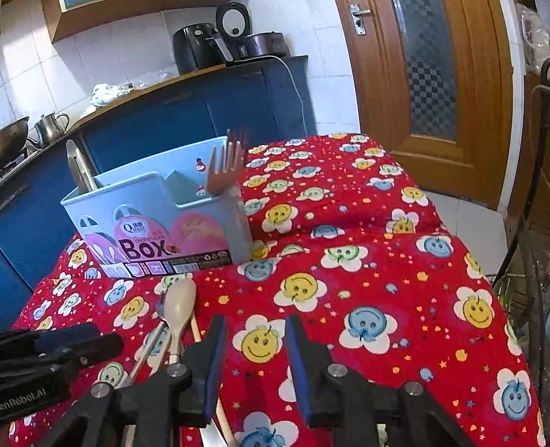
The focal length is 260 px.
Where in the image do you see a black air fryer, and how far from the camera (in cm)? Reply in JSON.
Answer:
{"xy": [197, 47], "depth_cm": 96.6}

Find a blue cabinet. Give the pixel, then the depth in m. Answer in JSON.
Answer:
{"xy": [186, 107], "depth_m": 0.821}

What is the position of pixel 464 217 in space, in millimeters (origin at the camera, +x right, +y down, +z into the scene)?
(970, -64, 1065)

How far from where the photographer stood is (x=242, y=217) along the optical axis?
0.25m

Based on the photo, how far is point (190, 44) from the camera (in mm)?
948

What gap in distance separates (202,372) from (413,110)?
142.2cm

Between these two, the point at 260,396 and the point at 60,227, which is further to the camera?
the point at 60,227

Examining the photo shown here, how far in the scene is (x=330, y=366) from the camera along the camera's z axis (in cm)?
7.7

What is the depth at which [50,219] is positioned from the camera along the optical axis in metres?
0.52

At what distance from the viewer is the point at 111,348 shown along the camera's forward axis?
0.448 ft

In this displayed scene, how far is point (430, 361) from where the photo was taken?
4.79 inches

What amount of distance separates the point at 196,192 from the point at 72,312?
208mm

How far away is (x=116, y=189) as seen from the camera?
194mm

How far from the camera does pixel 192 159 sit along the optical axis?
0.809 feet

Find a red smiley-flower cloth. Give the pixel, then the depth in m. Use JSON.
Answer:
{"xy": [360, 259], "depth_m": 0.205}

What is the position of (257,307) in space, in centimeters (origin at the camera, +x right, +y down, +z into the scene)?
(-1.2, 6.3, 18.7)

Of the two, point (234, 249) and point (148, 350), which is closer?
point (148, 350)

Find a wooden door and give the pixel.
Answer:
(423, 56)

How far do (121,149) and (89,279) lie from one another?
544 millimetres

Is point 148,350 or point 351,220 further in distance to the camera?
point 351,220

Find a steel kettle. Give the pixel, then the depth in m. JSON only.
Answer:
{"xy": [50, 126], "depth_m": 0.706}

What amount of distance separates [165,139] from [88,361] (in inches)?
31.87
